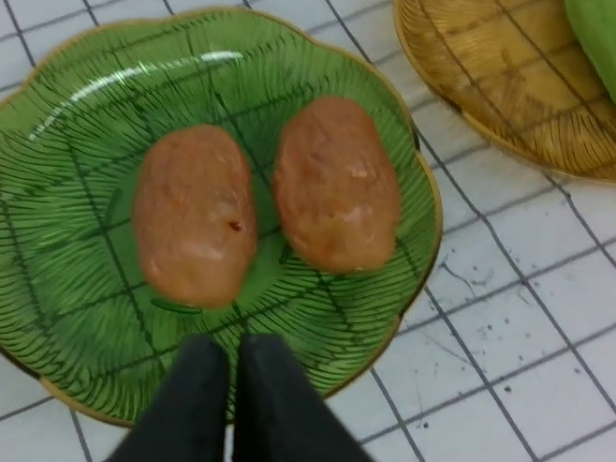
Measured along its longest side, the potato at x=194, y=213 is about 0.090 m.
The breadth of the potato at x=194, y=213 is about 0.061 m.
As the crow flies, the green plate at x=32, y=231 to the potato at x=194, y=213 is 0.109 m.
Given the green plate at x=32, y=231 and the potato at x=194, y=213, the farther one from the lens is the green plate.
